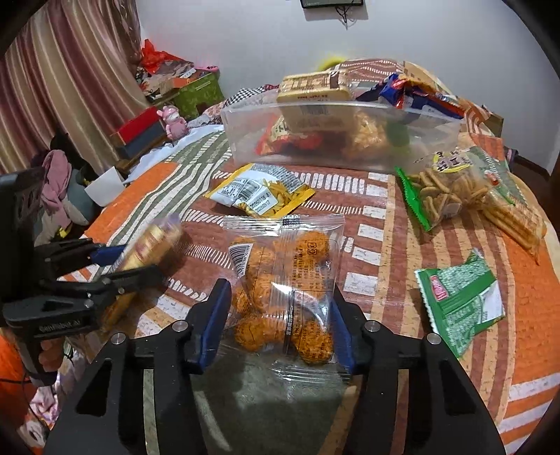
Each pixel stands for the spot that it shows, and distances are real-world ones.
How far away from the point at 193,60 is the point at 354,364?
217.2 cm

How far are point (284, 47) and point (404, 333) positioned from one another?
5.634 feet

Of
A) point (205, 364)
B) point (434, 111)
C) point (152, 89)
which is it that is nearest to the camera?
point (205, 364)

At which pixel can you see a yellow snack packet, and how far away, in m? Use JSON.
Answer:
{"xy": [259, 196], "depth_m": 0.178}

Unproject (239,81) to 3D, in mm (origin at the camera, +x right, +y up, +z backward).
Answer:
(-282, 1253, -1464)

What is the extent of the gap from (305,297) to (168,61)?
7.457ft

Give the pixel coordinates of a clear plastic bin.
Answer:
(336, 140)

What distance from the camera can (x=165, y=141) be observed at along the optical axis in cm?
98.4

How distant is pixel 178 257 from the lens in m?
0.174

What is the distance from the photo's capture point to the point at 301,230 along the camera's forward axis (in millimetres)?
129

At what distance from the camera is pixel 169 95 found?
123.3 cm

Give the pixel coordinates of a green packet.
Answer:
[462, 298]

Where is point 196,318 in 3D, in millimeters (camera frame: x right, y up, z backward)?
(-32, -36, -82)

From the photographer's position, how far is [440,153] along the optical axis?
133mm

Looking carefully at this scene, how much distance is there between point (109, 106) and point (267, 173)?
1.848m

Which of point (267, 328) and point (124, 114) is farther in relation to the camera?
point (124, 114)

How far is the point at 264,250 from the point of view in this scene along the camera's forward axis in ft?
0.407

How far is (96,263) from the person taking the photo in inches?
5.90

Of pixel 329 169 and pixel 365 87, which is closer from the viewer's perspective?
pixel 329 169

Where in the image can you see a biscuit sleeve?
[515, 221]

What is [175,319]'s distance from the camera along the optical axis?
0.439 feet
